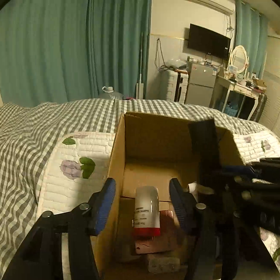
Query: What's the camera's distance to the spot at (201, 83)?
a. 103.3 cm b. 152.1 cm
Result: b. 152.1 cm
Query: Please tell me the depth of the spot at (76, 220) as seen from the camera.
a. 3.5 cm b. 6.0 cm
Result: b. 6.0 cm
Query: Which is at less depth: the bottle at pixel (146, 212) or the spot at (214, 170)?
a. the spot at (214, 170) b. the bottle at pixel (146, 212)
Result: a. the spot at (214, 170)
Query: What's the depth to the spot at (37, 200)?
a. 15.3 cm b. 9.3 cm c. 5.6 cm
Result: a. 15.3 cm
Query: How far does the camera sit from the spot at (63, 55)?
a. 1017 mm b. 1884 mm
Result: a. 1017 mm
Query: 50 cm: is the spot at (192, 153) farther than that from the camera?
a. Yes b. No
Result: b. No
